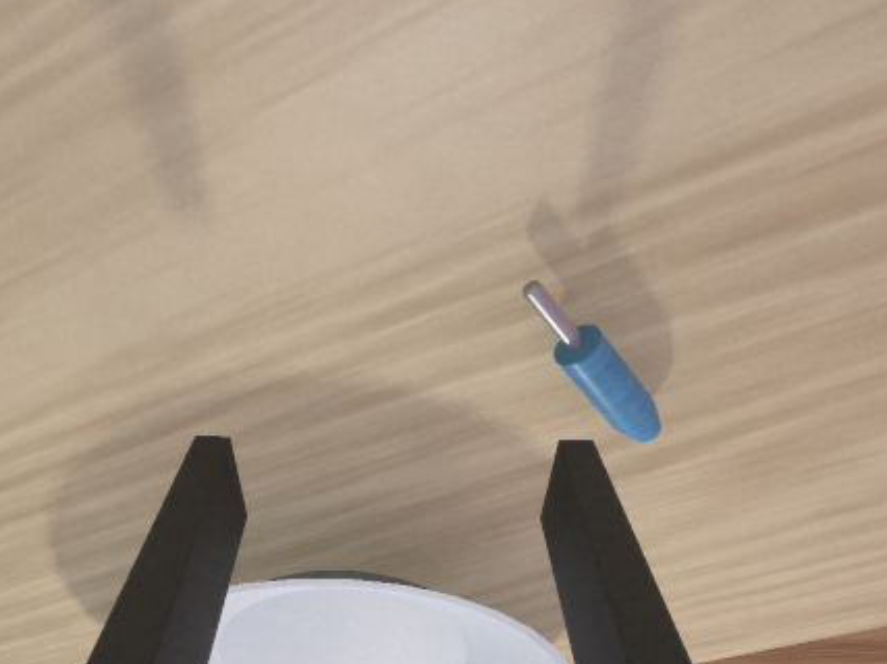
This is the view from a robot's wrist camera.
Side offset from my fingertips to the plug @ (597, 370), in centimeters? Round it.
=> right 4 centimeters
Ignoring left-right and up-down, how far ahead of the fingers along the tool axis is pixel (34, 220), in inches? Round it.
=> about 1 inch
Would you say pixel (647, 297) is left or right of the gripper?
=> right
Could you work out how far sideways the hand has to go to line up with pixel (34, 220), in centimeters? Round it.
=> left 7 centimeters
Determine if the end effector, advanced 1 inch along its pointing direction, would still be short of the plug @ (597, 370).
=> no
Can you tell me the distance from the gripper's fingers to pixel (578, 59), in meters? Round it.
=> about 0.08 meters
